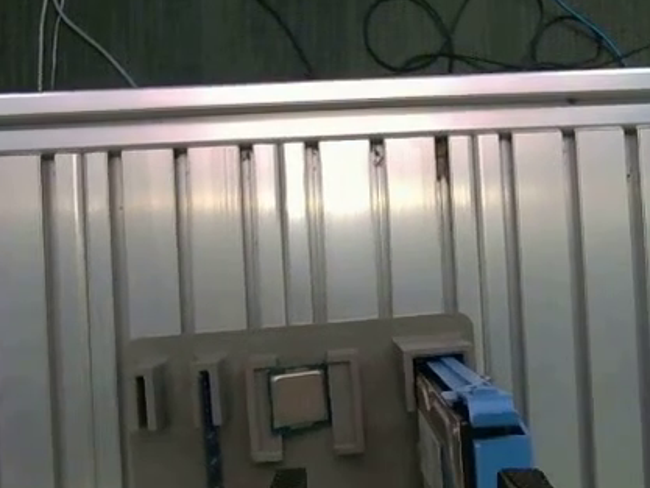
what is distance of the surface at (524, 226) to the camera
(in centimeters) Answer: Somewhere near 37.6 centimeters.
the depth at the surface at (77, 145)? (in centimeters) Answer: It's 38.3 centimeters away.
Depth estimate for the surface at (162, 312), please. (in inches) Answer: Somewhere near 14.9 inches.
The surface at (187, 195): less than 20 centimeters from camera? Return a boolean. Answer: False
